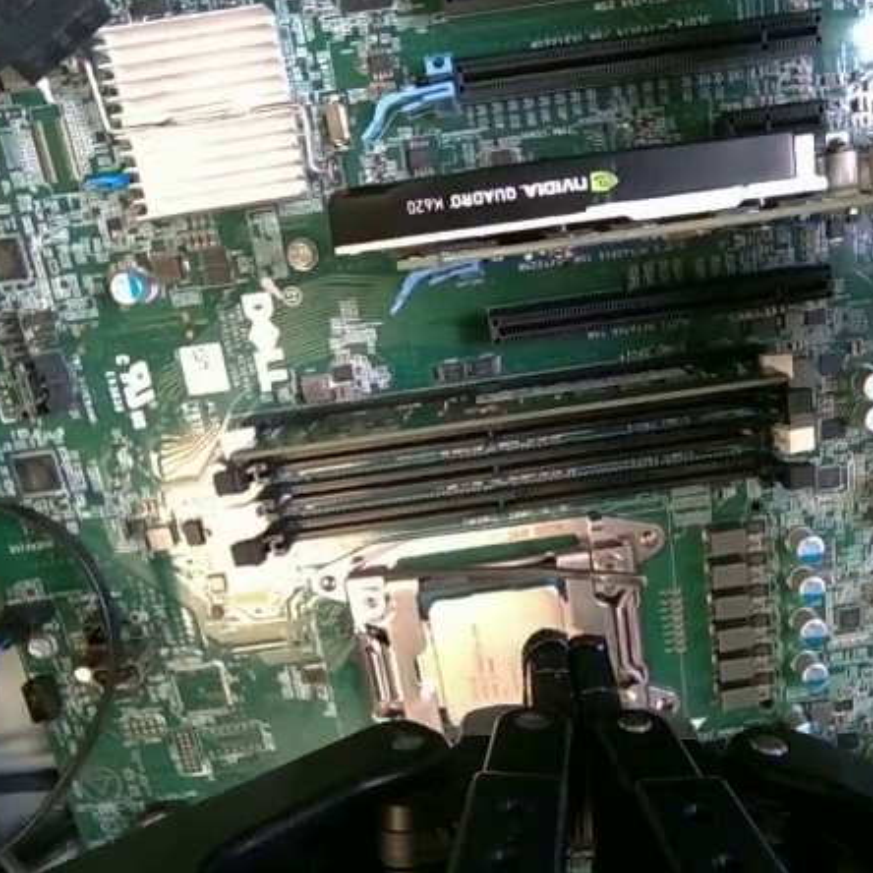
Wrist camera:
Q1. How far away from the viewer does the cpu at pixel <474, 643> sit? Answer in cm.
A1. Approx. 22.4 centimeters

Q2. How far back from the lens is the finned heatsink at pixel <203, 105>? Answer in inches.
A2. Approx. 7.2 inches

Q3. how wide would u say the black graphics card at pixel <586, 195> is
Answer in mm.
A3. Approx. 13 millimeters

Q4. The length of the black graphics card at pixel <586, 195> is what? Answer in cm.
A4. Approx. 8.5 centimeters

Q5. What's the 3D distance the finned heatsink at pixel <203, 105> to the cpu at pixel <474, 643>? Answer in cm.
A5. Approx. 15.8 centimeters

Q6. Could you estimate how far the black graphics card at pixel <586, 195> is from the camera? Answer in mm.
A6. Approx. 133 millimeters

